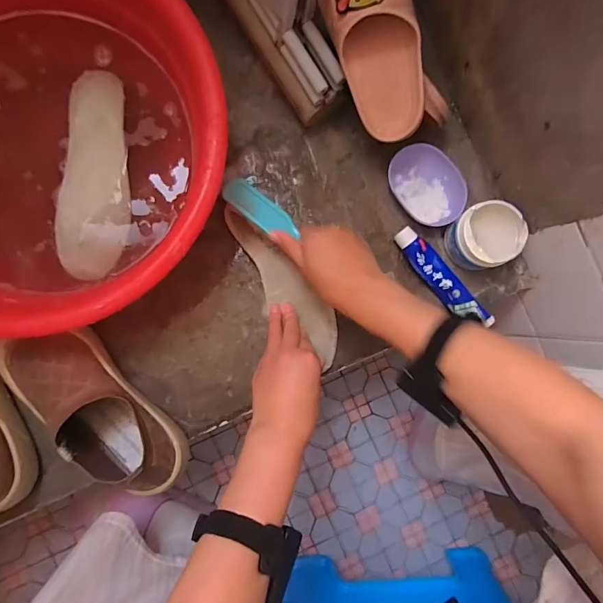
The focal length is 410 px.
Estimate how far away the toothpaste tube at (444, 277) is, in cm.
53.3
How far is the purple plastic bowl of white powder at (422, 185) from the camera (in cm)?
53.3
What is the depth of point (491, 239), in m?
0.48
